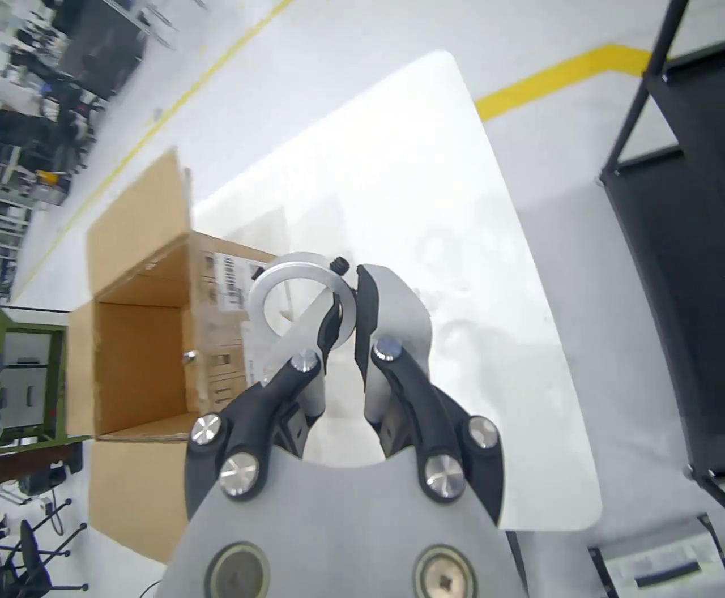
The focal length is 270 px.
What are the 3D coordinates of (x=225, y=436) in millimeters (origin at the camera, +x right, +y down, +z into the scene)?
(-33, 38, 68)

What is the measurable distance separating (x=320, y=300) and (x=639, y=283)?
940mm

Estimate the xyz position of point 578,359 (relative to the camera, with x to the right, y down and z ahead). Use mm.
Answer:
(615, 194, 708)

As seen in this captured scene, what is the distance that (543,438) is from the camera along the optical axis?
0.263 m

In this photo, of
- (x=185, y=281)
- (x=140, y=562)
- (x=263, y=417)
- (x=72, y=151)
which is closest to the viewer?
(x=263, y=417)

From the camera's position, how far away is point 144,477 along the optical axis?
0.992 ft

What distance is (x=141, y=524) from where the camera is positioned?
0.284 metres

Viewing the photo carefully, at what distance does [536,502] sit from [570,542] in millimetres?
728

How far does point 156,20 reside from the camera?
2354 millimetres

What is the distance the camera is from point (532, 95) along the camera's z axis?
83.5 centimetres

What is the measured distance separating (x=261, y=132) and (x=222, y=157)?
32.1 cm

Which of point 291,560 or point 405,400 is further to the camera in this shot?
point 405,400

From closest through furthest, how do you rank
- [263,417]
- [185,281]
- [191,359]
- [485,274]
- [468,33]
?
[263,417], [485,274], [185,281], [191,359], [468,33]

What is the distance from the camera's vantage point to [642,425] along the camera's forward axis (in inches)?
24.28

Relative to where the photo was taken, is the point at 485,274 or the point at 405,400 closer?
the point at 405,400

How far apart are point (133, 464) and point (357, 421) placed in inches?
11.32

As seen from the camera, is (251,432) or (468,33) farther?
(468,33)

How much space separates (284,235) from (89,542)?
3.242 metres

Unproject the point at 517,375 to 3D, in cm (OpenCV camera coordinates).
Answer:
(17.3, 9.2, 28.1)

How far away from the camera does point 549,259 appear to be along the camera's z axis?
2.530 ft

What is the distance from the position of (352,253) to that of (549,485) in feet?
1.145

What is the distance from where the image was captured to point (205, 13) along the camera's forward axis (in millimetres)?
2021

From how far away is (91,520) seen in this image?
34.5cm
